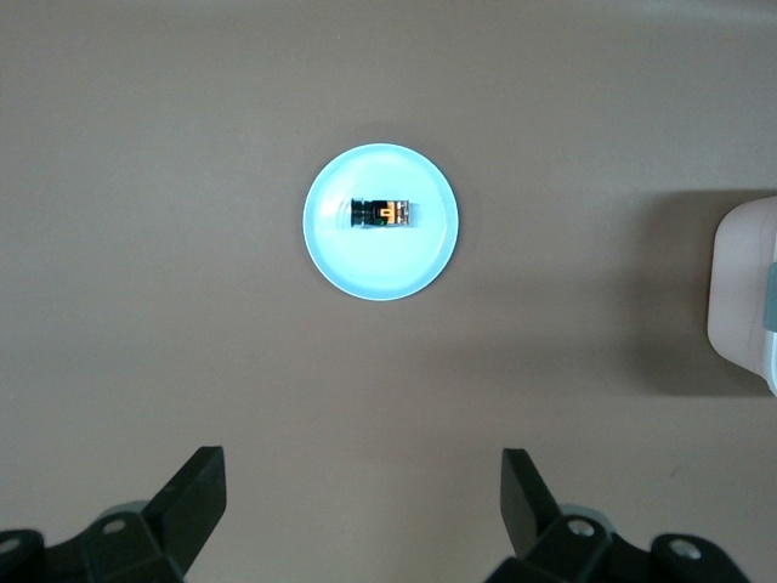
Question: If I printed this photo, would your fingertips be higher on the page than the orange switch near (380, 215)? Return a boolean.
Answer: false

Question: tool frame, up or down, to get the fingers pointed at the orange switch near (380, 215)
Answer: up

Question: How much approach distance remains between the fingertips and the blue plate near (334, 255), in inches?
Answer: 16.6 in

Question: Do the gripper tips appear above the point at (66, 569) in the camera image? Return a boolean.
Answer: true

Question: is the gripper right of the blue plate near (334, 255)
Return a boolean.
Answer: true

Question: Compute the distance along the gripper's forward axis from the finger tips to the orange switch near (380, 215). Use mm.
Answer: 393 mm

